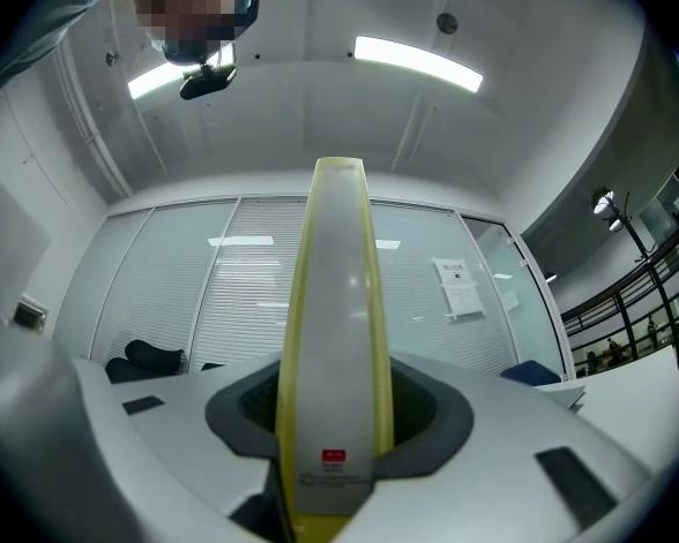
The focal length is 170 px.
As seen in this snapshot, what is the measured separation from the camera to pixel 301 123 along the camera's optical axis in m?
1.701

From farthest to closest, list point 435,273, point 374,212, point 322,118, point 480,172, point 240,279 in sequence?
point 480,172 → point 322,118 → point 374,212 → point 435,273 → point 240,279

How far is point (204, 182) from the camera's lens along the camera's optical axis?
4.849ft

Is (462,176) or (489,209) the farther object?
(462,176)

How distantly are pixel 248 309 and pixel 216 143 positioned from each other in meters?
2.350

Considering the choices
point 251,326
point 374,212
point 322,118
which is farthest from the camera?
point 322,118

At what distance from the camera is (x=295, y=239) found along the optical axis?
1213 millimetres

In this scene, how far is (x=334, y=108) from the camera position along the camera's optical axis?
1.586 m

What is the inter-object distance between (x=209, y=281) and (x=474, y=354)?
1768 mm

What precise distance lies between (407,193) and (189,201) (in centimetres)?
220.0

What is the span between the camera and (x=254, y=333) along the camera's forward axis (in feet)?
2.827

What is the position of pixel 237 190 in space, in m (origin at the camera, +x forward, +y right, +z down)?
(1.436, -0.984, -0.775)

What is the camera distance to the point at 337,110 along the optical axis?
5.234 ft

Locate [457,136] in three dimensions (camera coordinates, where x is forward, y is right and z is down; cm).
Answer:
(175.7, 165.0, -185.5)

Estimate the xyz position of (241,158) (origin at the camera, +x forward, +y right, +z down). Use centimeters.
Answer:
(174.8, -120.8, -139.7)

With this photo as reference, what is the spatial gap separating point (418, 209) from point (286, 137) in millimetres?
1819

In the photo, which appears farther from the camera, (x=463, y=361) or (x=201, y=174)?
(x=201, y=174)

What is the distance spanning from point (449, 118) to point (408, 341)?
2674 mm

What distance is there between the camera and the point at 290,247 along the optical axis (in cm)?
117.4

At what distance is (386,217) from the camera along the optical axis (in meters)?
1.437

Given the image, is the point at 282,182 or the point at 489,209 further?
the point at 489,209

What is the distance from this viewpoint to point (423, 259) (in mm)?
1235

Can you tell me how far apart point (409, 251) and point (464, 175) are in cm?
219.1
